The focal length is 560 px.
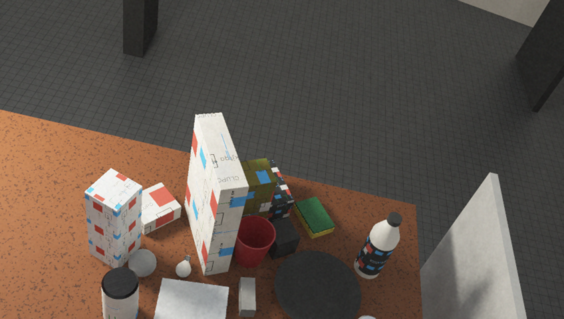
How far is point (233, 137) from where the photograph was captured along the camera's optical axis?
2412 millimetres

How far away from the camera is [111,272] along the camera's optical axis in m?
1.027

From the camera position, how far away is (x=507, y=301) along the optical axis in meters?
1.147

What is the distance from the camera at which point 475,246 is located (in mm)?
1348

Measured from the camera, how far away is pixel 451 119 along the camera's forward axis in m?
2.804

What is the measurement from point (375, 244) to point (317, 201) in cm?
22.3

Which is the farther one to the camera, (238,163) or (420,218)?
(420,218)

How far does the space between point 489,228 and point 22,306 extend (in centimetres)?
101.0

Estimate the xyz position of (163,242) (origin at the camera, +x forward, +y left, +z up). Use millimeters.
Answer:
(1236, 261, -182)

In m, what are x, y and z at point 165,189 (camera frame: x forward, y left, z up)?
(1.284, 0.265, -0.068)

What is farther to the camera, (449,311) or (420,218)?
(420,218)

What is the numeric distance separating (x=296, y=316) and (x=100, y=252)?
42.3 cm

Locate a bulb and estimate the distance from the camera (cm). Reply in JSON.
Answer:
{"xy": [183, 267], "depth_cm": 116.8}

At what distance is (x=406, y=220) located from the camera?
1421mm

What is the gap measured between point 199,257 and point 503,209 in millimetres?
700

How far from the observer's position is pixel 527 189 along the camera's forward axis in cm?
256.6

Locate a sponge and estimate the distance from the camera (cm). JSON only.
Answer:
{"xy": [314, 217], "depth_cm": 133.4}

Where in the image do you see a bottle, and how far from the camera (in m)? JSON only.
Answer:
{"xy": [378, 246], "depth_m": 1.193}

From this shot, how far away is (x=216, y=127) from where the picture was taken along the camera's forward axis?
109.4cm

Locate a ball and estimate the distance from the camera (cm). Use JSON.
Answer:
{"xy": [142, 262], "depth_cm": 113.2}

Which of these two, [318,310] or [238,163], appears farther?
[318,310]
